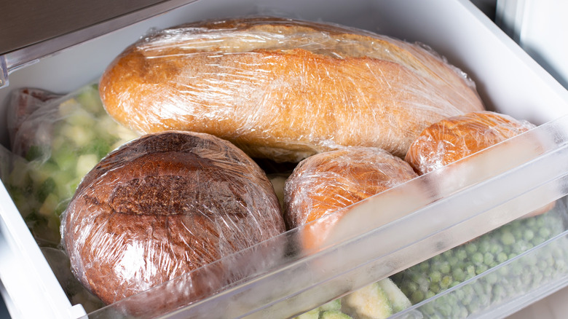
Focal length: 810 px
1. The plastic wrap covering bread at (283,87) — how wide is it in reality?
10.2cm
2. Okay, and how long is the plastic wrap covering bread at (283,87)?
27.4cm
3. How far back from the lens is the frozen vegetable bag at (55,151)?
60.2cm
